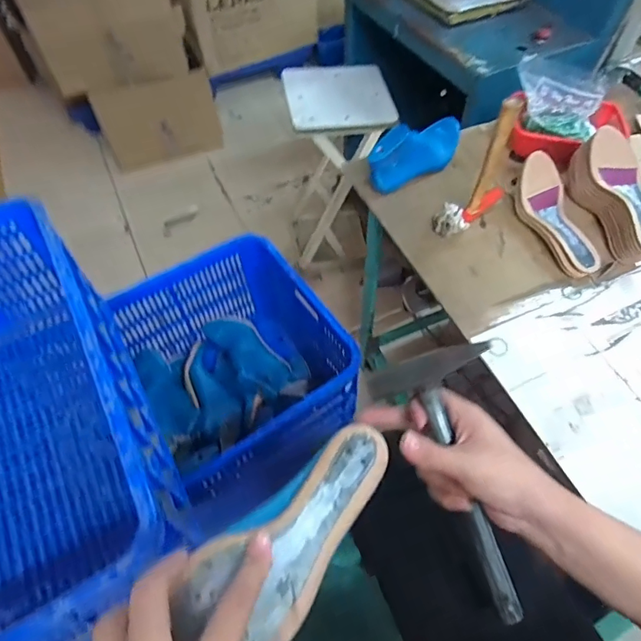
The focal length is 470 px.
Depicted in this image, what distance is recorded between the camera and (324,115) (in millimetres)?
1326

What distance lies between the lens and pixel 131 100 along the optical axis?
1965mm

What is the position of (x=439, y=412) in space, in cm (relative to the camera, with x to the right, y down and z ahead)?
(11.0, 8.4, 42.7)

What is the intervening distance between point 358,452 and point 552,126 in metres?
0.780

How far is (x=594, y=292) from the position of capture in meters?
0.731

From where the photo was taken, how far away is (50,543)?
71.8 centimetres

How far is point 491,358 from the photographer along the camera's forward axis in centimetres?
67.3

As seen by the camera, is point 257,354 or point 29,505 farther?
point 257,354

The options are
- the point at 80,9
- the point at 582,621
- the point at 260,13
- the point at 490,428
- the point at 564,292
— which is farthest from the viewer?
the point at 260,13

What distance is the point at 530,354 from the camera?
675 millimetres

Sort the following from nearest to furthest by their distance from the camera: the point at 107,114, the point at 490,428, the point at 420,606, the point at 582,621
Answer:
the point at 490,428, the point at 582,621, the point at 420,606, the point at 107,114

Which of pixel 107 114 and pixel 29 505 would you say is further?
pixel 107 114

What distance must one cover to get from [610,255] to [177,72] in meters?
1.869

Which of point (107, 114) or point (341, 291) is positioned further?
point (107, 114)

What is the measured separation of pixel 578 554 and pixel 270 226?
1.893 m

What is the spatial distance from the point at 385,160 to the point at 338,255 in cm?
92.9

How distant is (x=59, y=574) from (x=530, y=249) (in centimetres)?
86.5

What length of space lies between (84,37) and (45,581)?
1.810 metres

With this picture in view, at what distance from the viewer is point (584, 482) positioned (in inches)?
22.96

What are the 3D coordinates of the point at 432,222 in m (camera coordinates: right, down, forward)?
(0.200, -0.174, 0.812)

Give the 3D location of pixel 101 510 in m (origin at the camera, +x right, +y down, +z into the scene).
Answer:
(-0.319, 0.278, 0.735)

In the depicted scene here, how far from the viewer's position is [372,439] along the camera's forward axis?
39.6 cm

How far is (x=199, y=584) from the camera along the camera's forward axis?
12.76 inches
